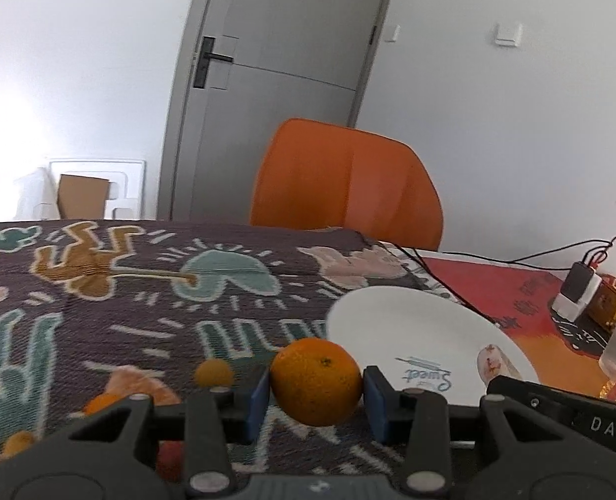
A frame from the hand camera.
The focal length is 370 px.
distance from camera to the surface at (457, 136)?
115.3 cm
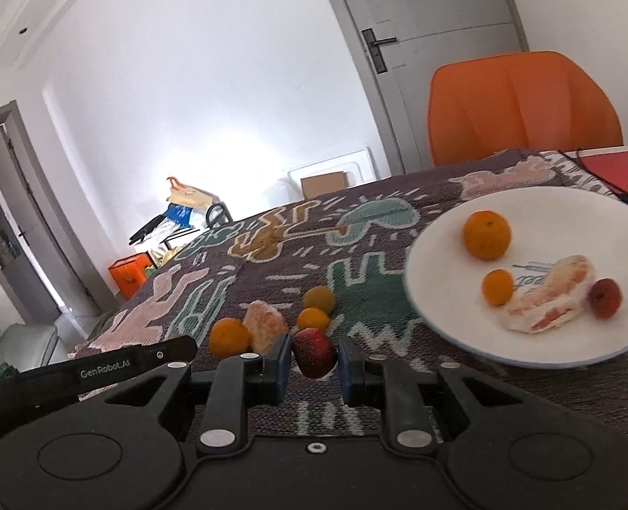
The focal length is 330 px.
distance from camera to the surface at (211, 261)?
49.8 cm
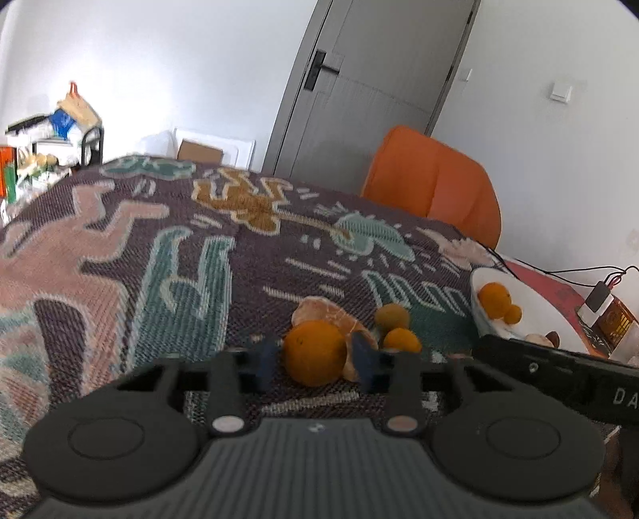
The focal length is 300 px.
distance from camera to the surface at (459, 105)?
134.0 cm
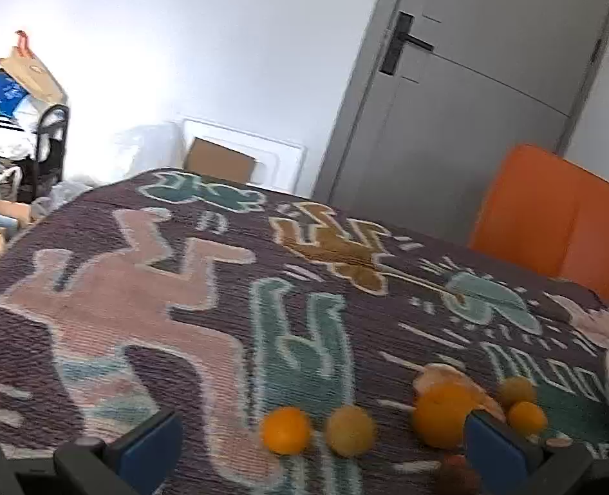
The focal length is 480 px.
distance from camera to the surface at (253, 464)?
21.1 cm
